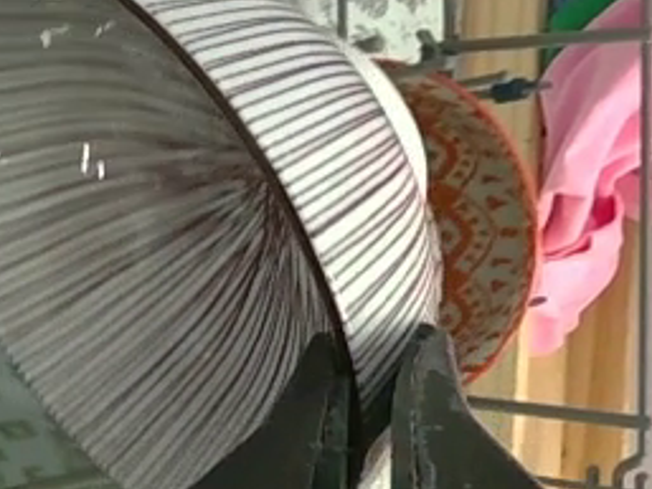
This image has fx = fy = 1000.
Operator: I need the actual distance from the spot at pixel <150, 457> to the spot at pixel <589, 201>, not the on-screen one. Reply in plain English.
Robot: The actual distance between the spot at pixel <150, 457> and the spot at pixel <589, 201> is close to 43.2 centimeters.
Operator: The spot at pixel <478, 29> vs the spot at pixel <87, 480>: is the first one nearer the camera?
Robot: nope
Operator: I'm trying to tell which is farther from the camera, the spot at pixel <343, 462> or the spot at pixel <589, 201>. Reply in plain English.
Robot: Between the spot at pixel <343, 462> and the spot at pixel <589, 201>, the greater distance from the camera belongs to the spot at pixel <589, 201>.
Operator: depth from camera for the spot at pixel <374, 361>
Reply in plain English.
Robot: From the viewpoint of this photo, the spot at pixel <374, 361> is 13.1 centimeters away.
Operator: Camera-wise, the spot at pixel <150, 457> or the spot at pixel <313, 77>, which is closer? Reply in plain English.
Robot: Comparing how far the spot at pixel <150, 457> and the spot at pixel <313, 77> are from the camera, the nearer is the spot at pixel <313, 77>.
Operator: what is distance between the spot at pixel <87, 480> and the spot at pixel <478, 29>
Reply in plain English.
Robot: The Euclidean distance from the spot at pixel <87, 480> to the spot at pixel <478, 29> measures 44.7 centimeters.
